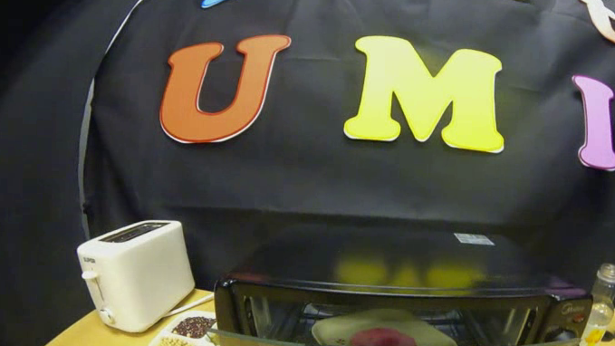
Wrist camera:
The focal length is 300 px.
The camera is separated from the divided snack dish seen at <189, 343> by 32 cm.
The estimated depth of the surface at <444, 279> from the camera is 19 cm.
In this image, the depth of the surface at <369, 94> is roughly 54 cm.
The electric oven seen at <400, 302> sits 16 cm from the camera.
The distance separating the electric oven seen at <400, 302> and the divided snack dish seen at <189, 343> is roughly 32 cm.
